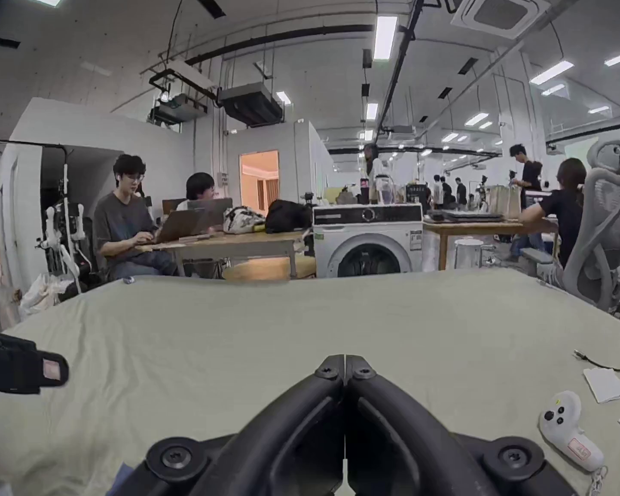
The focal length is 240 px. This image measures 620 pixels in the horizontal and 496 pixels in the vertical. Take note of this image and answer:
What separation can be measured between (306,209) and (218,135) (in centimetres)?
573.0

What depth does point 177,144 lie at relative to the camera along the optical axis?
17.146 ft

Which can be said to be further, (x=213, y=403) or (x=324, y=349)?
(x=324, y=349)

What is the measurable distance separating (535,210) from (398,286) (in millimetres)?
959

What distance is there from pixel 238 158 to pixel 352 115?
4075 mm

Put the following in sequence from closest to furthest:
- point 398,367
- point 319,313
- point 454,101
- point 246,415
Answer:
point 246,415 → point 398,367 → point 319,313 → point 454,101

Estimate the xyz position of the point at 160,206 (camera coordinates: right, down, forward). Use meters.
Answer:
(-3.299, -0.903, 4.746)

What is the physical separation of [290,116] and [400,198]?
7622 mm

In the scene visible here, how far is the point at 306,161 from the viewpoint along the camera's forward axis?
600.8 cm

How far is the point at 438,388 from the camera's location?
30.2 cm

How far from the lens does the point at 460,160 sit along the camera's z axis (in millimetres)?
6679

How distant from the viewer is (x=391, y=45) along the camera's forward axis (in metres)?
2.81

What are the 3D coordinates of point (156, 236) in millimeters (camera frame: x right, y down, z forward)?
(-859, -65, 1201)

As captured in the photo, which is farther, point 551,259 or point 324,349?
point 551,259

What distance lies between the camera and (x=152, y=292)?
0.90 metres

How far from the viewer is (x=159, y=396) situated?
1.051 ft

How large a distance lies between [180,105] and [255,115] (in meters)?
1.80

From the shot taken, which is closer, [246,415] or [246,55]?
[246,415]

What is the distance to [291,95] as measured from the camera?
7082 mm

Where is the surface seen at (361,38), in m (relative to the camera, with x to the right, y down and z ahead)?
(1.092, -5.275, 4.570)

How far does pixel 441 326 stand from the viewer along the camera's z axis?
1.616 ft

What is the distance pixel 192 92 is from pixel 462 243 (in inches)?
249.12

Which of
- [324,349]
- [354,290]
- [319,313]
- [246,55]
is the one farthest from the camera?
[246,55]
